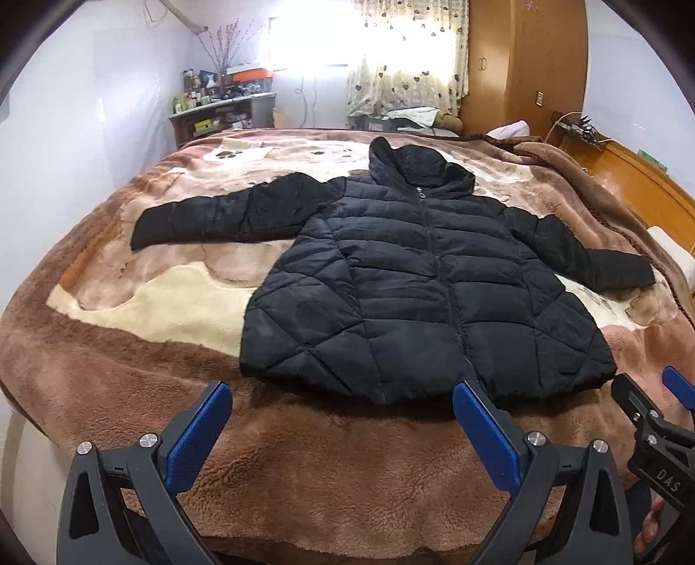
> Could you estimate how far point (421,207) is from the camera? Report lengths in millimetres. Reply in plain English.
Along the camera's viewing axis, point (421,207) is 520 mm out.
> Could you estimate how far point (274,452) is from the camera? Report lengths in millimetres. Reply in plain English.
Along the camera's viewing axis, point (274,452) is 204 mm out.
> Could you estimate how far point (191,369) is from the camera? Report lengths in millimetres. Reply in plain English.
Along the camera's viewing axis, point (191,369) is 283 mm out.
